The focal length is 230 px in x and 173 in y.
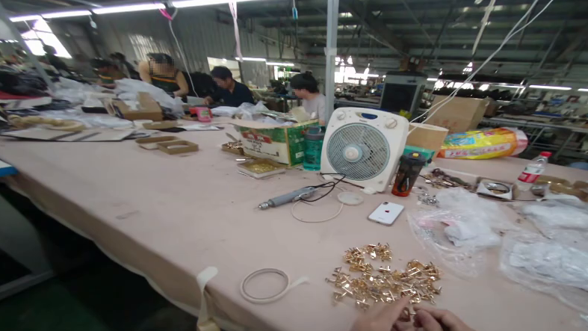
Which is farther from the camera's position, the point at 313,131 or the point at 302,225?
the point at 313,131

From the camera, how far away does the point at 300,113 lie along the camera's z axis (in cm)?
103.1

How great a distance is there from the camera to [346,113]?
0.86 metres

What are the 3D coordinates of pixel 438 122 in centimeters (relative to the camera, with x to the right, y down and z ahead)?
(127.1, -52.3, 195.1)

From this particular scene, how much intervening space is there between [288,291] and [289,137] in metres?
0.76

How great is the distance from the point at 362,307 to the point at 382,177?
1.840ft

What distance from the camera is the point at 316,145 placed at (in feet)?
3.47

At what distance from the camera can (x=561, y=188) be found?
2.452 feet

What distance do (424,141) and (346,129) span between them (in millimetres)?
613

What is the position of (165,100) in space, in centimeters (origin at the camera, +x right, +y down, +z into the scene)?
(-93.6, -63.1, 218.4)

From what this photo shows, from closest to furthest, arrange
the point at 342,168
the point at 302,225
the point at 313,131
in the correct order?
the point at 302,225
the point at 342,168
the point at 313,131

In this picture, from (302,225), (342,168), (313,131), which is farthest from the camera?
(313,131)

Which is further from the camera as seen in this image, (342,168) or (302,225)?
(342,168)

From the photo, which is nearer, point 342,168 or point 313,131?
point 342,168

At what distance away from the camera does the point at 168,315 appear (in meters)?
1.05

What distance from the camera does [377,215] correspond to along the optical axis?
65.9 cm

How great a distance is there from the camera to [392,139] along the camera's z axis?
0.74m

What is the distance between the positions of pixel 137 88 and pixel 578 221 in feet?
8.72

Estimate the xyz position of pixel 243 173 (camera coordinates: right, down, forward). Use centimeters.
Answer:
(-19.5, 4.9, 102.2)

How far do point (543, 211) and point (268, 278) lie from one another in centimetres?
91.0

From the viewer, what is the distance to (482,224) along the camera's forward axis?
51.4cm

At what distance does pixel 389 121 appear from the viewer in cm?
73.9

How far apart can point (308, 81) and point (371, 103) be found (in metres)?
4.27
